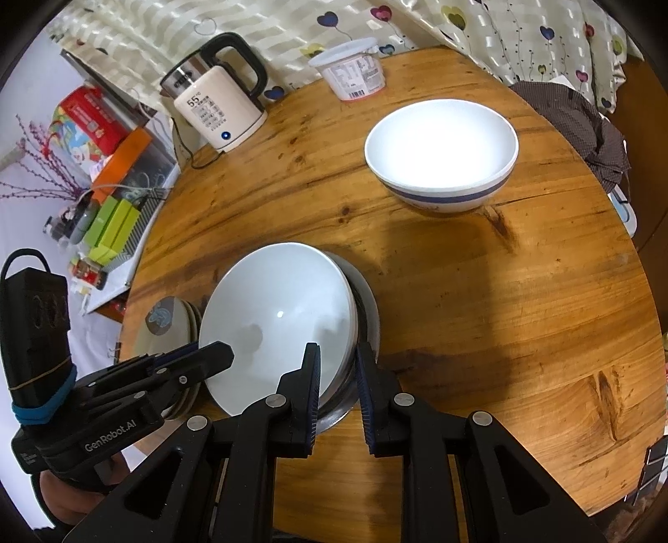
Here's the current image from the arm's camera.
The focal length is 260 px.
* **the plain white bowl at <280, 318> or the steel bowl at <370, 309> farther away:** the plain white bowl
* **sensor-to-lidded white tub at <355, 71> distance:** 28.2 centimeters
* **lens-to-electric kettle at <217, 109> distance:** 38.2 centimeters
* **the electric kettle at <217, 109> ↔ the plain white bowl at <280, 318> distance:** 46.3 centimeters
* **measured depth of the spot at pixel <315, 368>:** 9.7 centimeters
